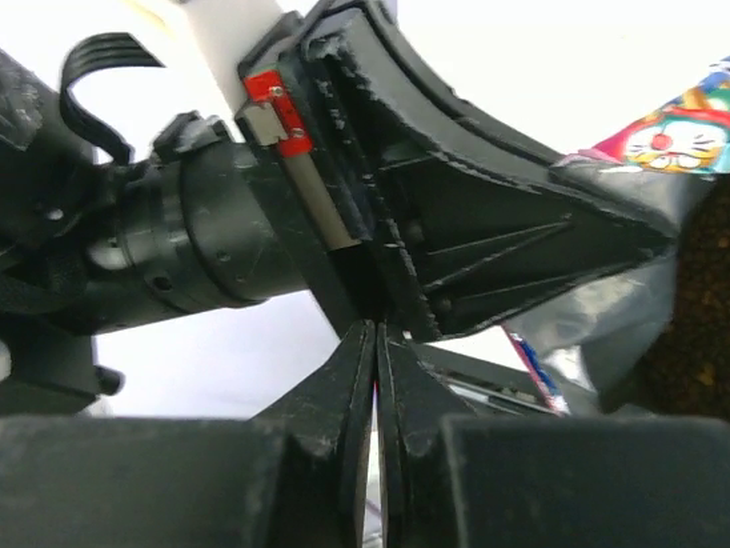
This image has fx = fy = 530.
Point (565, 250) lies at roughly 6.2 in from the camera.
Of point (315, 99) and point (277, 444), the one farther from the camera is point (315, 99).
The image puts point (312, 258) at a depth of 6.1 in.
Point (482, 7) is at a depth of 25.9 in.
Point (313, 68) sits 4.9 in from the camera.
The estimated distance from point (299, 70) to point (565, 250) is 3.6 in.
